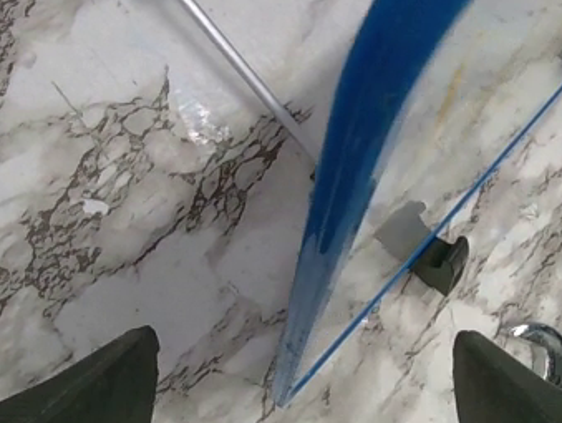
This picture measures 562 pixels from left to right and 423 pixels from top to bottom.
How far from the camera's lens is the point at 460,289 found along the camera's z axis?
28.0 centimetres

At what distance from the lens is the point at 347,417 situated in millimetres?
254

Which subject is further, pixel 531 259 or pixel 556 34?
pixel 556 34

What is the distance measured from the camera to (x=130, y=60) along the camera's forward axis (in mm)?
245

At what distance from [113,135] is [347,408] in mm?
137

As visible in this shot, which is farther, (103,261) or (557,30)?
(557,30)

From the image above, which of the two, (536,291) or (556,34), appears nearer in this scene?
(536,291)

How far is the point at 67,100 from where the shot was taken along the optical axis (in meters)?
0.235

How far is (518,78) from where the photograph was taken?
30.5 cm

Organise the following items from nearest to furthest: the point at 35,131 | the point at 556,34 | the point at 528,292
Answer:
the point at 35,131 → the point at 528,292 → the point at 556,34

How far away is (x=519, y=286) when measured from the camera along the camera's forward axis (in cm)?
29.1

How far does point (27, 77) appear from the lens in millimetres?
232

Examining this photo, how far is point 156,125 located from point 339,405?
12.8 cm

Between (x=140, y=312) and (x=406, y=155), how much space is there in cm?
12.8

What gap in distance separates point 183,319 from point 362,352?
74mm

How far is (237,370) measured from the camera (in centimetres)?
24.2

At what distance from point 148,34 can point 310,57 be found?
64 millimetres

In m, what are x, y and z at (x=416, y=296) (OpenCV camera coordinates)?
(0.058, 0.036, 0.272)

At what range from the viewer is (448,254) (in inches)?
9.58

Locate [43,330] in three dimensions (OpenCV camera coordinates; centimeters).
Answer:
(-7.9, 4.0, 22.2)

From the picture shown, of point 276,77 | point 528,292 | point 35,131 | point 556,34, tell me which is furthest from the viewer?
point 556,34

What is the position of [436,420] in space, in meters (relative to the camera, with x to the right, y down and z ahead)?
(0.066, 0.089, 0.267)

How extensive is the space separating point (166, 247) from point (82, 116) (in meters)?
0.054
